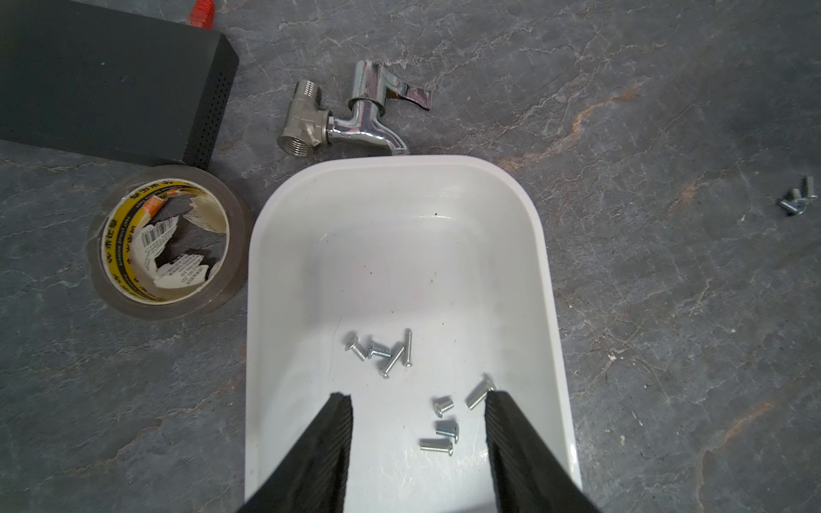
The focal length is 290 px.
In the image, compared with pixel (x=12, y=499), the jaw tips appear higher.
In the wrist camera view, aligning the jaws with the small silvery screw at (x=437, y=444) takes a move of 1.6 cm to the right and 11.5 cm down.
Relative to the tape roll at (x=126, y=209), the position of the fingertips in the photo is lower.
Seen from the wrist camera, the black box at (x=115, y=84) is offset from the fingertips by 21.0 cm to the left.
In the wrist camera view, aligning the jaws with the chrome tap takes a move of 7.5 cm to the left and 6.6 cm up.
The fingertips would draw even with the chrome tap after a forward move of 16.3 cm.
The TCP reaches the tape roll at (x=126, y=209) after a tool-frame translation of 19.7 cm to the left, 2.2 cm up and 12.4 cm forward.
